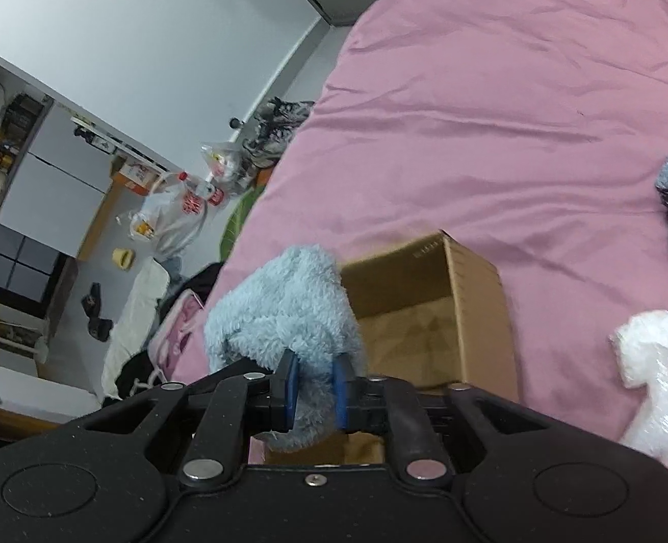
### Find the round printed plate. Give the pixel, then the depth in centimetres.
no round printed plate in this image

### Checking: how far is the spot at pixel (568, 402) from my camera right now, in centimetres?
21.1 centimetres

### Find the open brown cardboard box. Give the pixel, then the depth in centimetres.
(428, 309), 30.1 centimetres

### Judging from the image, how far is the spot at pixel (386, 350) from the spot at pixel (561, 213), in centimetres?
18.2 centimetres

